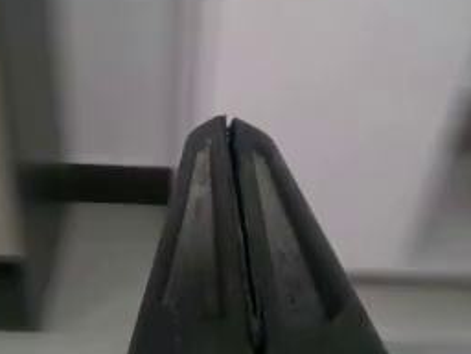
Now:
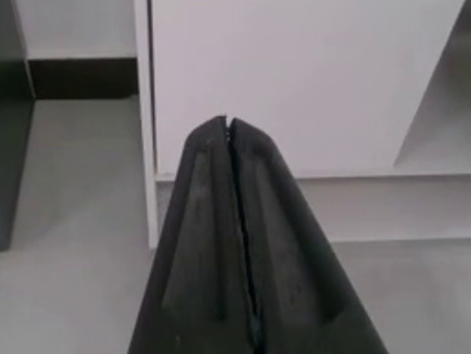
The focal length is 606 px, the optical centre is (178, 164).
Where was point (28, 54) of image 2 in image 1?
[70, 158]
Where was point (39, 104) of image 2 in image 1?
[76, 205]
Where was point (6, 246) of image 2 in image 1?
[38, 328]
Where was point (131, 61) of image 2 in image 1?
[166, 170]
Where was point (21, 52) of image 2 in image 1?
[61, 156]
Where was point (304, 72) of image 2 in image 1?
[327, 172]
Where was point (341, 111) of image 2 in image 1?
[358, 210]
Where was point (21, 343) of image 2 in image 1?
out of view
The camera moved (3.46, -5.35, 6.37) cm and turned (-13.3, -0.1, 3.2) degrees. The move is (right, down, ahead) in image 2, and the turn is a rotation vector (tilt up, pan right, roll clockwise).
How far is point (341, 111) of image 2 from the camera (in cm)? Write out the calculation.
Same point in image 1: (358, 210)
Lens distortion: small
With the camera's turn undone = (358, 210) rotated by (13.3, 0.1, -3.2) degrees = (360, 58)
Parallax in y = 58 − 111 = -53 px
Pixels from centre = 58 − 164 = -106 px
Depth = (focal length × move down − pixels from centre × move ahead) ÷ parallax = (606 × (-5.35) − (-106) × 6.37) ÷ (-53) = (-3242.1 − (-675.22)) ÷ (-53) = -2566.88 ÷ (-53) = 48.4 cm
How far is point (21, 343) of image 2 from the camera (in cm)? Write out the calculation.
Same point in image 1: out of view, so can't triangulate
Depth by eye ≈ 57.0 cm
